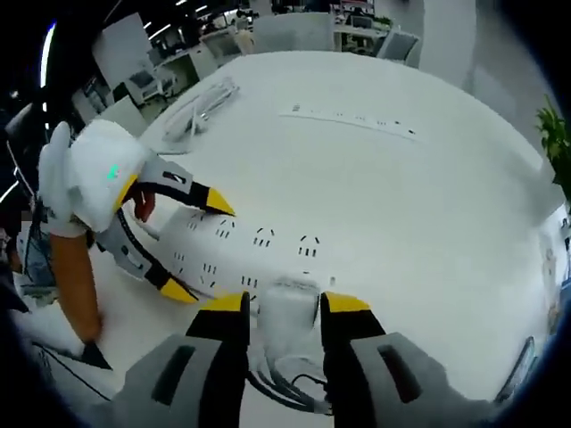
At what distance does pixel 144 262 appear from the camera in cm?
13.9

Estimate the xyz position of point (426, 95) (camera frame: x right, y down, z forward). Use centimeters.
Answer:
(41.2, -34.1, 35.2)

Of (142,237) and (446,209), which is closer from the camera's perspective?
(446,209)

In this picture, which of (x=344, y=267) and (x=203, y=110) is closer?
(x=344, y=267)

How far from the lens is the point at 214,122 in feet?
1.189

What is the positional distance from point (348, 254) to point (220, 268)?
5.31 inches

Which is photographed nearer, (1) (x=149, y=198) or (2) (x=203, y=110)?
(1) (x=149, y=198)

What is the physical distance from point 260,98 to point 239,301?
437mm

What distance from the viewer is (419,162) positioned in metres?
0.240

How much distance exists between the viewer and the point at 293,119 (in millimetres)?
323

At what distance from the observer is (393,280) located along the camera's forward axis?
17.0 centimetres

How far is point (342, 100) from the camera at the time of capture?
34.4 centimetres

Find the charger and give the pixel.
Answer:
[287,308]

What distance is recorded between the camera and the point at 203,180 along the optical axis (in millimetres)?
278

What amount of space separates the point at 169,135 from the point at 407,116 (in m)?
0.509

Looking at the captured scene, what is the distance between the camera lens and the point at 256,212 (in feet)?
0.772

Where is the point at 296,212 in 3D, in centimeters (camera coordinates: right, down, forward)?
(1.4, 0.0, 22.8)

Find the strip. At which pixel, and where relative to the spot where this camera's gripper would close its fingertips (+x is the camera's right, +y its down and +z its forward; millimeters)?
[241, 250], offset (-55, -18, 53)

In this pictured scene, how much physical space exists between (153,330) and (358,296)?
26.1 cm
